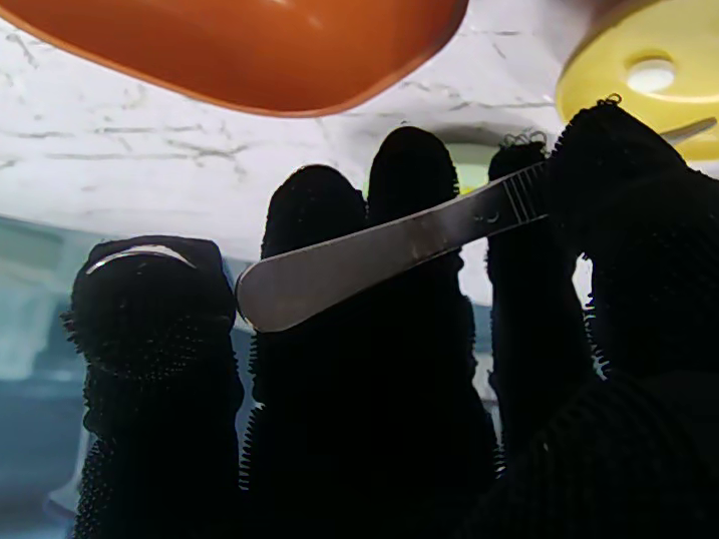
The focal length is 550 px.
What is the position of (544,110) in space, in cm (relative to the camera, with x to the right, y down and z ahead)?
(7.1, -6.2, 20.2)

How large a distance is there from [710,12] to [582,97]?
42mm

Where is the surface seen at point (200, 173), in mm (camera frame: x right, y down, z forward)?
(-87, -54, 323)

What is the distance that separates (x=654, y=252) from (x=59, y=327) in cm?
65.1

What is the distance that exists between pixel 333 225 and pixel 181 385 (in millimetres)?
39

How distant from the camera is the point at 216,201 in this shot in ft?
1.20

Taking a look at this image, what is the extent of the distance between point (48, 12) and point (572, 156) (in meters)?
0.12

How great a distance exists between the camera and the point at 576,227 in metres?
0.07

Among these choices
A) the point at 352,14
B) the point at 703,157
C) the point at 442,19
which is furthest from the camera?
the point at 703,157

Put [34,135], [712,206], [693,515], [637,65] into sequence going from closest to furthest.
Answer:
[693,515] < [712,206] < [637,65] < [34,135]

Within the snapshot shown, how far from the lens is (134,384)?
0.10 metres

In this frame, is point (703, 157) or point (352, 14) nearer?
point (352, 14)

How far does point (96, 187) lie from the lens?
1.222 feet

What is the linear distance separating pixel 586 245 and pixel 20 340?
64.4cm

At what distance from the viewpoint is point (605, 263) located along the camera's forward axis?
2.61 inches

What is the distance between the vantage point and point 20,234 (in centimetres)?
62.7

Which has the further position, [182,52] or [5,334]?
[5,334]

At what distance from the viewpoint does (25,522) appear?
561 millimetres

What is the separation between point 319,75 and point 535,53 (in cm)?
7.5

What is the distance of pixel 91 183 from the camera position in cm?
36.5

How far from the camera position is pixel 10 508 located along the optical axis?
56.0cm

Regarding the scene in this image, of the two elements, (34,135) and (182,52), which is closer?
(182,52)

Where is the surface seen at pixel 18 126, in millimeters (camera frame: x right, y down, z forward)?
(-165, -71, 295)
